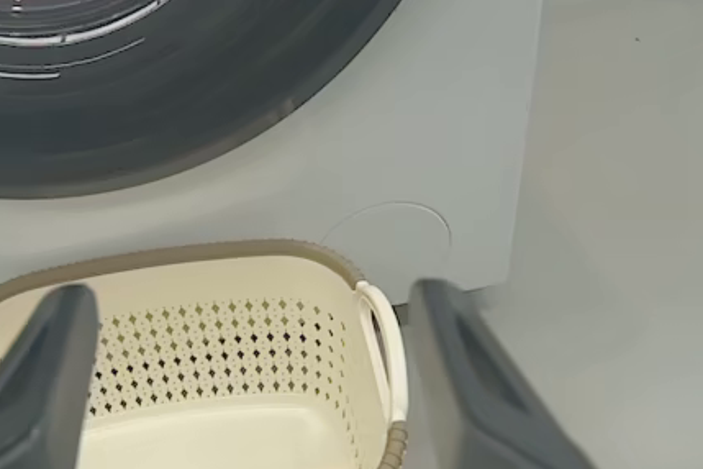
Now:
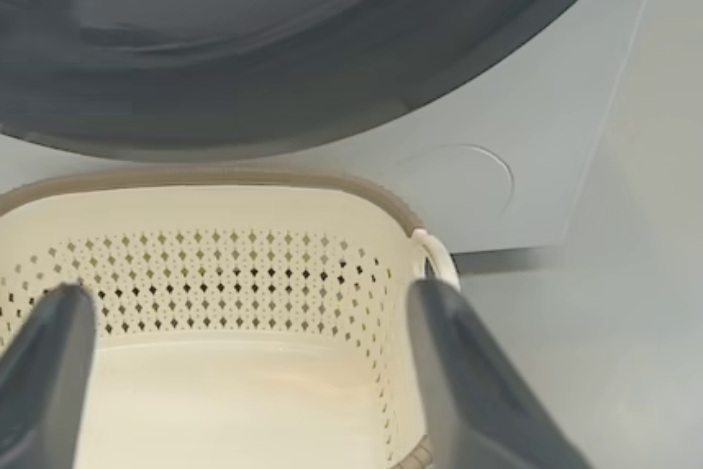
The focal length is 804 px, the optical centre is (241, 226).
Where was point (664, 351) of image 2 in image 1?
[615, 371]
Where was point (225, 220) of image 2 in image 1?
[189, 295]
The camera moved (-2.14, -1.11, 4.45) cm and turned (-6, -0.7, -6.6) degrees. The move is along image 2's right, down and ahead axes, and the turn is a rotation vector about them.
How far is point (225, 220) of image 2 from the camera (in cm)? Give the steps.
In image 1: (189, 295)
Lens distortion: small
Corrected for the turn = (189, 295) rotated by (6, 0.7, 6.6) degrees = (196, 205)
Disparity in x = 196 − 225 = -29 px
Pixels from centre = 196 − 241 = -45 px
Depth = (focal length × move right − pixels from centre × move ahead) ÷ disparity = (804 × (-2.14) − (-45) × 4.45) ÷ (-29) = (-1720.56 − (-200.25)) ÷ (-29) = -1520.31 ÷ (-29) = 52.4 cm
